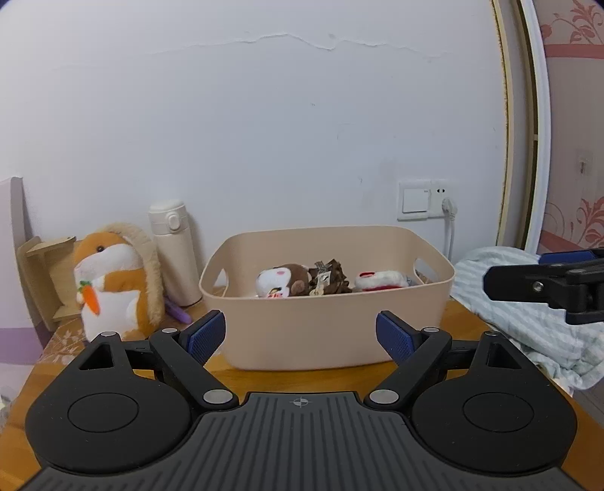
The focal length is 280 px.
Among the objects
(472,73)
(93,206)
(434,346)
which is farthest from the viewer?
(472,73)

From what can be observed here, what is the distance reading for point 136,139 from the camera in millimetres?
406

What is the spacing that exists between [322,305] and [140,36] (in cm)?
53.5

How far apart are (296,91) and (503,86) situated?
2.026 ft

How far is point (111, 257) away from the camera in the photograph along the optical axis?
32.4 cm

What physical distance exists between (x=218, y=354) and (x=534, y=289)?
0.366m

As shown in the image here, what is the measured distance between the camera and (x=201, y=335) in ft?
0.360

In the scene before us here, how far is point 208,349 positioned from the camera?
115 mm

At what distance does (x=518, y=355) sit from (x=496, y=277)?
0.066 metres

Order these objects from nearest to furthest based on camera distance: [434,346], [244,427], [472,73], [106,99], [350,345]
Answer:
[244,427] < [434,346] < [350,345] < [106,99] < [472,73]

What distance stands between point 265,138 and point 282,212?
142 millimetres

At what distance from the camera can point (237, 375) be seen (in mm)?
323

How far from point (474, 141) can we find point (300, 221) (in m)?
0.495

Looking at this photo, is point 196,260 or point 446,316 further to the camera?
point 196,260

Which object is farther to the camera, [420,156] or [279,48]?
[420,156]

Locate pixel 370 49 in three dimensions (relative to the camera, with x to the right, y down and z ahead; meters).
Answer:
(0.136, -0.395, 0.449)

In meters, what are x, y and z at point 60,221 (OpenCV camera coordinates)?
(-0.476, -0.053, 0.404)

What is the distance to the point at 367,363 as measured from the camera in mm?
323

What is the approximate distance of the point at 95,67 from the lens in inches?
12.93

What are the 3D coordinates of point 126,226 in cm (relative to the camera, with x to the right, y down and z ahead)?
(-26.1, -3.2, 36.2)

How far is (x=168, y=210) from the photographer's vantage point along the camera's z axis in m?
0.405

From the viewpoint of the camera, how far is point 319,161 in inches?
20.09

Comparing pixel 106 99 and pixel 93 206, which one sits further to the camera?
pixel 93 206
